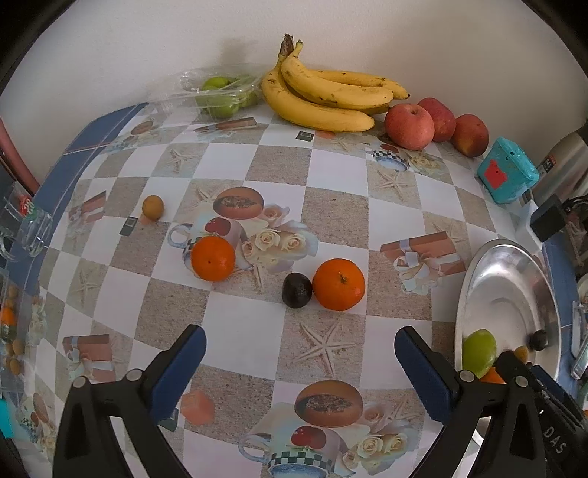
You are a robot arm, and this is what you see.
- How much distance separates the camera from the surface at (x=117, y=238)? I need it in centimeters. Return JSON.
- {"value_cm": 20.5}
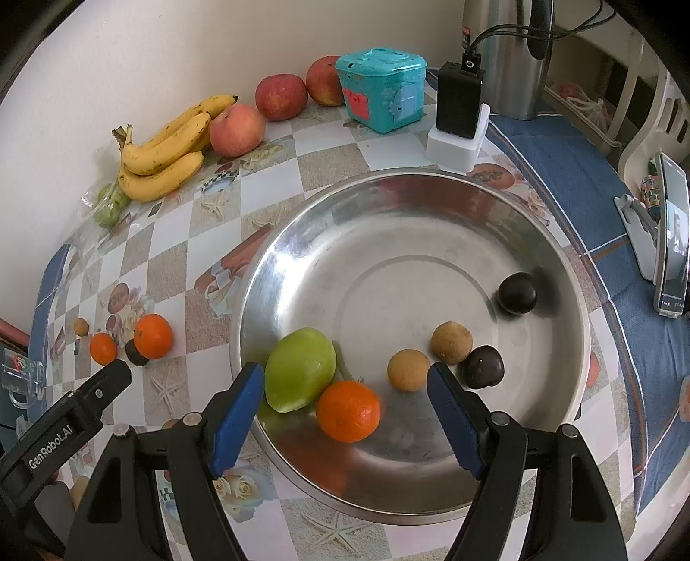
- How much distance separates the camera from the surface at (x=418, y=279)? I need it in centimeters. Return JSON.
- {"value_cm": 18.3}
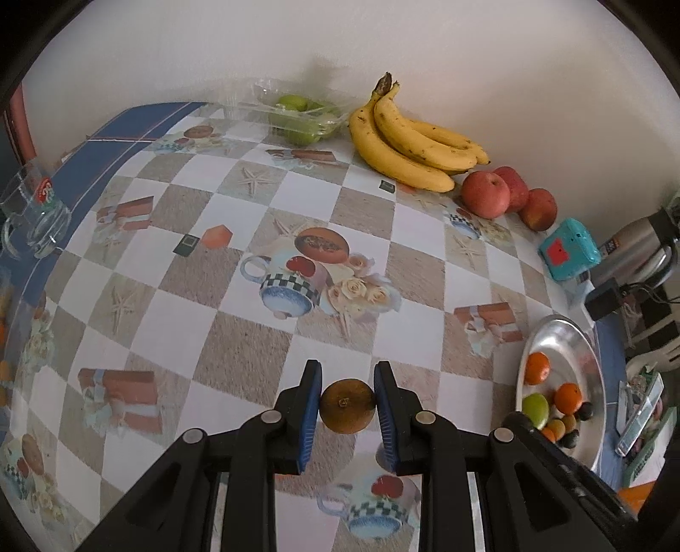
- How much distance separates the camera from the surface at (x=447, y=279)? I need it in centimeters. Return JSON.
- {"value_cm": 26.4}
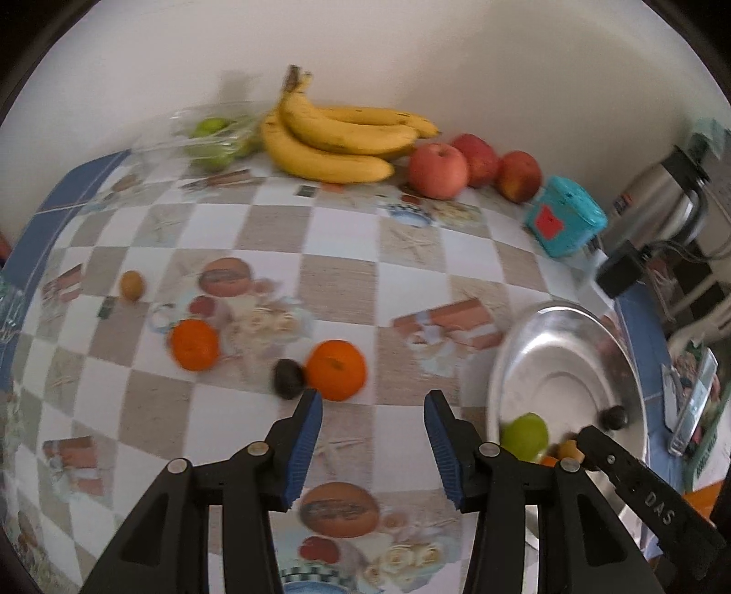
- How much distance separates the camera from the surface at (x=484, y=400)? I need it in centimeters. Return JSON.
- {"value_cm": 20.4}
